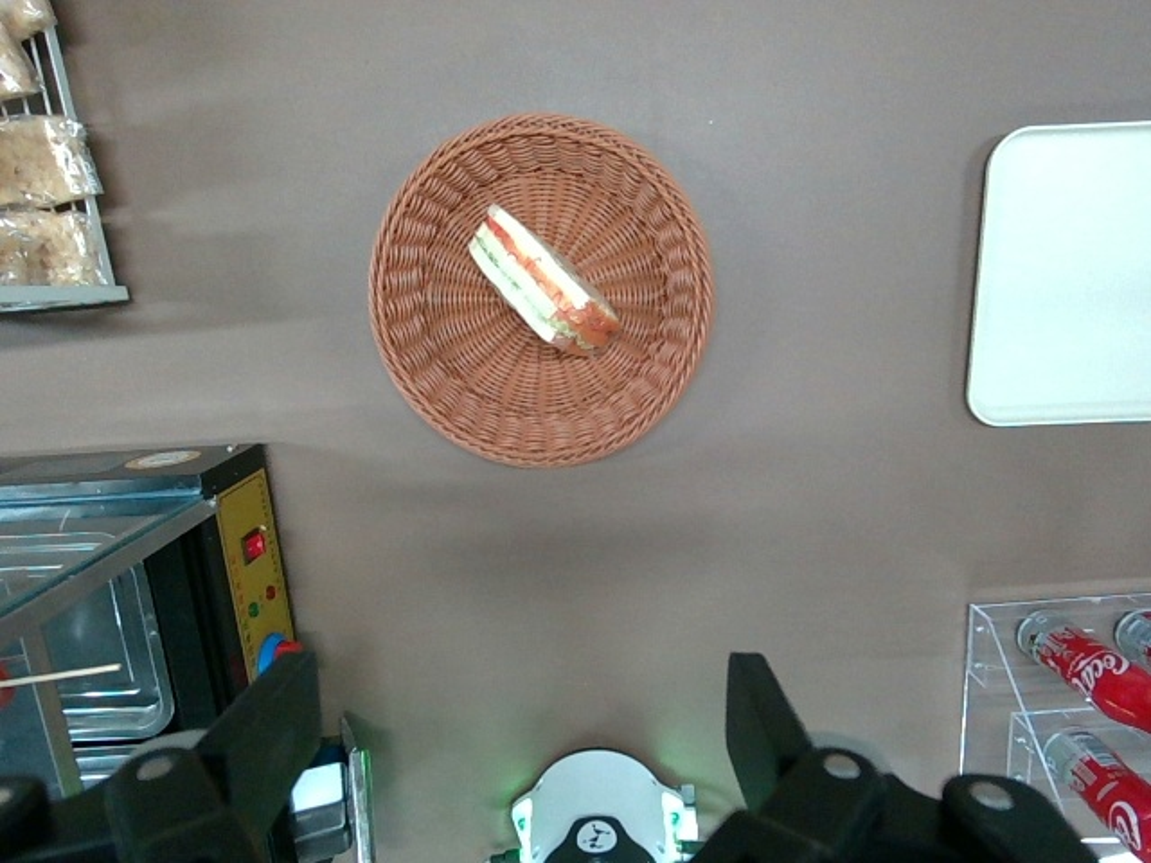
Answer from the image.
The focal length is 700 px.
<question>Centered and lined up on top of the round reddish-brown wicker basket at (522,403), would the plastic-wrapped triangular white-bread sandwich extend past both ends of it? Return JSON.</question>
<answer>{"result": "no"}</answer>
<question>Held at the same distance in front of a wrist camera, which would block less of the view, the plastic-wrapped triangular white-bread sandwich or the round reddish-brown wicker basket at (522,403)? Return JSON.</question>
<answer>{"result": "the plastic-wrapped triangular white-bread sandwich"}</answer>
